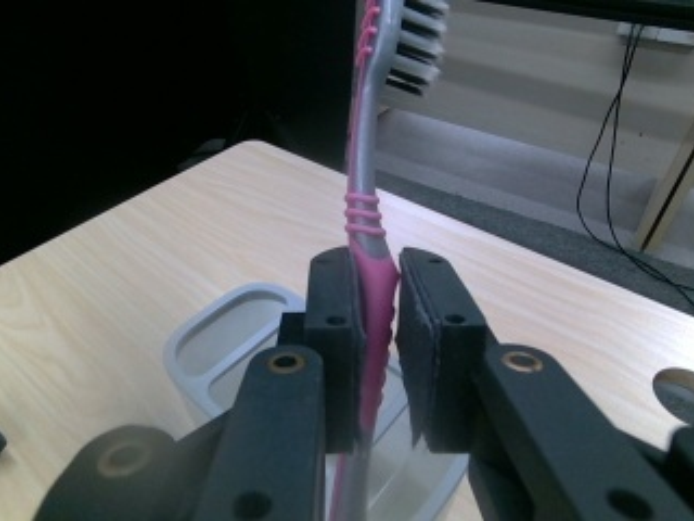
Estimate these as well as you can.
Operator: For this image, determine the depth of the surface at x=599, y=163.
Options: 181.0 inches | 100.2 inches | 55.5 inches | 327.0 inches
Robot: 55.5 inches
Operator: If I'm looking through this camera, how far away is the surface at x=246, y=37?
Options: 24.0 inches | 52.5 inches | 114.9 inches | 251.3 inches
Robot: 52.5 inches
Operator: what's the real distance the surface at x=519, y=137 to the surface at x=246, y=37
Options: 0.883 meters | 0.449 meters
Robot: 0.883 meters
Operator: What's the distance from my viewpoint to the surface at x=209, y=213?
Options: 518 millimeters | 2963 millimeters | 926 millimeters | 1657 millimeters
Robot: 518 millimeters
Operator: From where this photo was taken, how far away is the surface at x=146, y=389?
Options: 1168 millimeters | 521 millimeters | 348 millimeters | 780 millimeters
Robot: 348 millimeters
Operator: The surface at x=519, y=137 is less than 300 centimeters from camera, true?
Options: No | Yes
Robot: Yes
